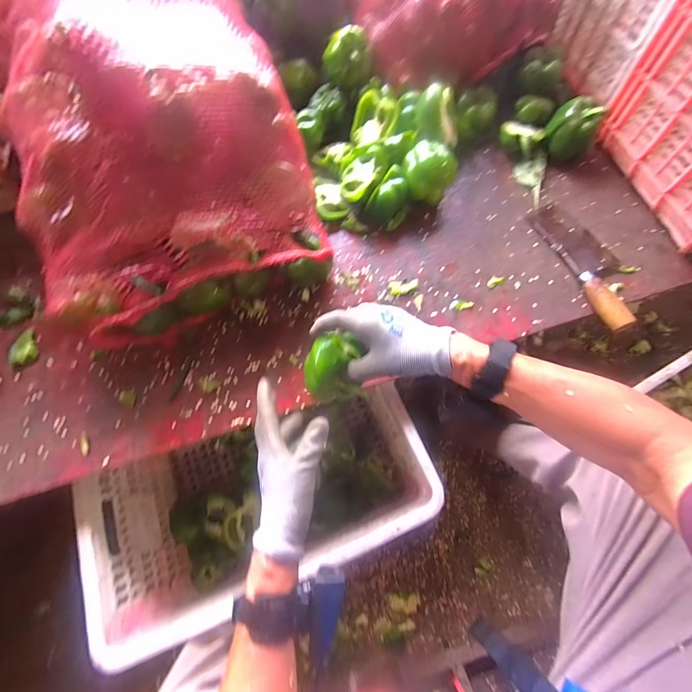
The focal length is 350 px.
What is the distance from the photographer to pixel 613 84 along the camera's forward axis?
644 mm

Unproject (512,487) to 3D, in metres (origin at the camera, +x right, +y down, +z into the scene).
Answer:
(0.380, 0.323, 0.795)

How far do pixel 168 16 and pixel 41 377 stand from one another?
526 millimetres

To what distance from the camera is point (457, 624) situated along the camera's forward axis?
71.4cm

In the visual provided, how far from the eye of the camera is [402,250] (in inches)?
23.98

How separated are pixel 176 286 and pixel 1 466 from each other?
36.9cm

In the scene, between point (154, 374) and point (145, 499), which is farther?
point (145, 499)

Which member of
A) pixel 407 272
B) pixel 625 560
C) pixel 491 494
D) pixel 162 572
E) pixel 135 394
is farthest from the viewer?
pixel 491 494

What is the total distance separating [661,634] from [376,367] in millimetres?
403

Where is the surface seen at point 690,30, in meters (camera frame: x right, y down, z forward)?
(0.503, -0.461, 0.508)

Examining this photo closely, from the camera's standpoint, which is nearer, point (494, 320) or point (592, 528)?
point (592, 528)

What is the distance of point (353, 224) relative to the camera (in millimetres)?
616

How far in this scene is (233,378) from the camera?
0.52 meters

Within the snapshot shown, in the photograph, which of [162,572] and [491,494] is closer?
[162,572]

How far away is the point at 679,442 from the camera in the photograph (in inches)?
11.58

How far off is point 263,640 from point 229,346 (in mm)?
370

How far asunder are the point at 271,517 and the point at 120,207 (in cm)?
39.0

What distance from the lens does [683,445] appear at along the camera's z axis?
0.959 ft

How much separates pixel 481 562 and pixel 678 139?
0.85m

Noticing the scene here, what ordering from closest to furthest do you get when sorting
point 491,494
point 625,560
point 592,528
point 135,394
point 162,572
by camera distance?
point 625,560, point 592,528, point 135,394, point 162,572, point 491,494

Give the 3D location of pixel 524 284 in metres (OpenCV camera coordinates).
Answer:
(0.297, -0.103, 0.580)

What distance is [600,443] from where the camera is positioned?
323mm

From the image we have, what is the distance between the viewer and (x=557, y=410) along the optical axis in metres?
0.33
